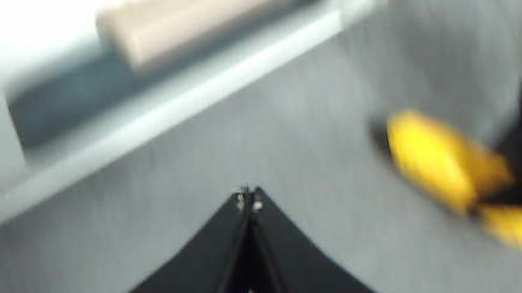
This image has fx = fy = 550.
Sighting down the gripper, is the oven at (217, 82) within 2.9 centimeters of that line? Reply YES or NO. NO
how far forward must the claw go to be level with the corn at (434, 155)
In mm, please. 251 millimeters
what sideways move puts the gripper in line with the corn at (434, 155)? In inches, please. 5.2 inches right
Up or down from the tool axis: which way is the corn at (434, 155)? down
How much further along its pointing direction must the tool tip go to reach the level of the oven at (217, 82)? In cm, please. 25.3 centimeters
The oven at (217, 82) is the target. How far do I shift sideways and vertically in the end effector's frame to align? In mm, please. 23 millimeters left, 54 millimeters down
